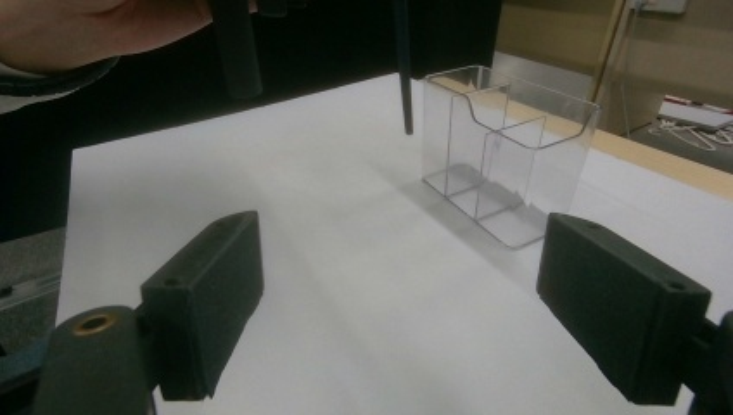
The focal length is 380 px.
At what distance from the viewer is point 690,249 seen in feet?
0.90

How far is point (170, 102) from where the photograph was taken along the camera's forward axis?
992mm

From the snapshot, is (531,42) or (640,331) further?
(531,42)

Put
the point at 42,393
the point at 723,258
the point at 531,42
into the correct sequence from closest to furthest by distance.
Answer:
the point at 42,393 → the point at 723,258 → the point at 531,42

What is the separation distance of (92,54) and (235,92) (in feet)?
0.28

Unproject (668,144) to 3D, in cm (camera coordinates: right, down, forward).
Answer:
(131.4, -27.3, 161.9)

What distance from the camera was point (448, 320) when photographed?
235 mm

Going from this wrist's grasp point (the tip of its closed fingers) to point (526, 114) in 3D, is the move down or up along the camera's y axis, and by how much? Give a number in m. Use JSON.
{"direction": "up", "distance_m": 0.080}

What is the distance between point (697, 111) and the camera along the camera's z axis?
1857 millimetres

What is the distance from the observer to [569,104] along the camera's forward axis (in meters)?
0.26

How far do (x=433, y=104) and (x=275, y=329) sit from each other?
212mm

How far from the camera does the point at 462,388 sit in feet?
0.66

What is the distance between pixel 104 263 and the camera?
0.30 metres

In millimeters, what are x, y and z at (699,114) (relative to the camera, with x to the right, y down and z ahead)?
(1626, -450, 1819)

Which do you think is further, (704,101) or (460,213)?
(704,101)

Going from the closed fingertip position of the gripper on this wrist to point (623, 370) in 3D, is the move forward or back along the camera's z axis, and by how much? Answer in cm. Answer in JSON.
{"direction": "back", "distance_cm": 4.9}

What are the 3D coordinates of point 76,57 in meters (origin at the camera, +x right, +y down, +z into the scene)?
(-0.181, -0.093, 0.233)

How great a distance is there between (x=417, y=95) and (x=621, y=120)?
149.2cm

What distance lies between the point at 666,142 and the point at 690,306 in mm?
2036

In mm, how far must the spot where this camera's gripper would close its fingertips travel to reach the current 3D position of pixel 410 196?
240

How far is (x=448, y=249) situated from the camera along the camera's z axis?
0.944ft

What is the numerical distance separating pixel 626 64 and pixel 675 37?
0.522 ft

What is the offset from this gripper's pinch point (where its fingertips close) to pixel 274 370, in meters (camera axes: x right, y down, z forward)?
(-0.061, 0.087, 0.102)

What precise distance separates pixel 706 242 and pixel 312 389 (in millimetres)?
304

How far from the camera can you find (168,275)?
0.222ft

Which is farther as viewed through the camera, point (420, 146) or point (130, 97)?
point (130, 97)

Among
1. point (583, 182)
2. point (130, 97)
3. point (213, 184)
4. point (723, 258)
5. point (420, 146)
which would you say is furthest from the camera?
point (130, 97)
